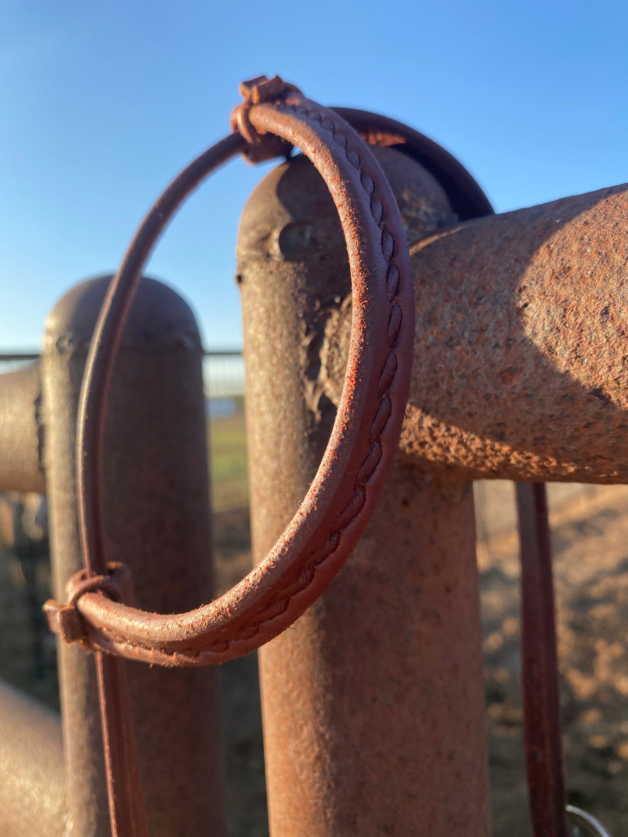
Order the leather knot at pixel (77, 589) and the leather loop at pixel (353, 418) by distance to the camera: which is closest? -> The leather loop
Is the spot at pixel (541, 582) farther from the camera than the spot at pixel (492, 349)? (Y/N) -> Y
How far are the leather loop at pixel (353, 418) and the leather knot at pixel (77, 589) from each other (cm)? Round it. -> 12 cm
